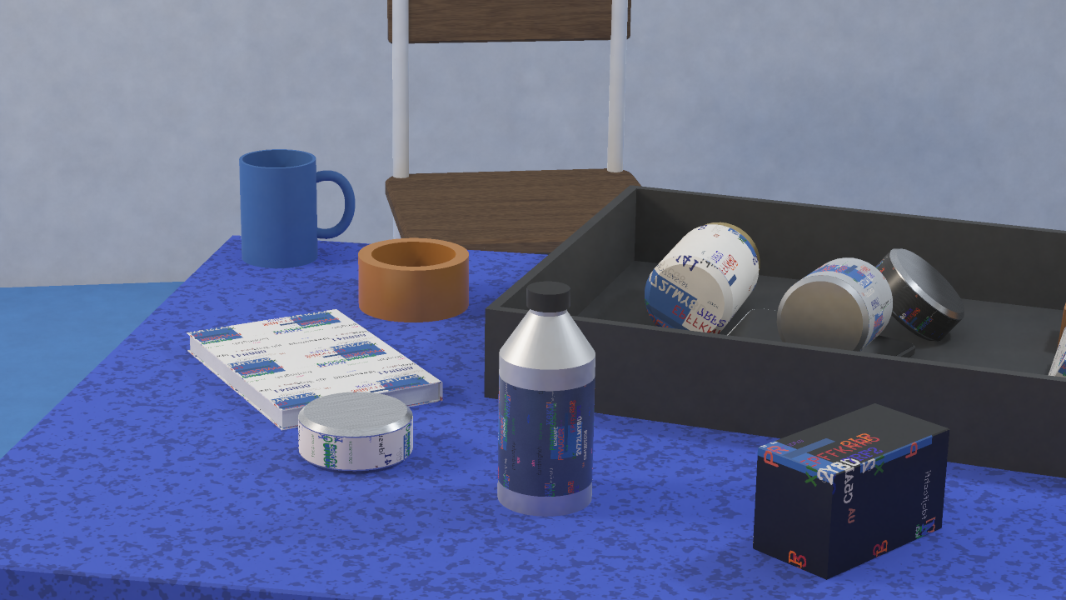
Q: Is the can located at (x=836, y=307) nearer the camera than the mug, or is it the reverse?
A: The can.
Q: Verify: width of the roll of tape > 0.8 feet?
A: No.
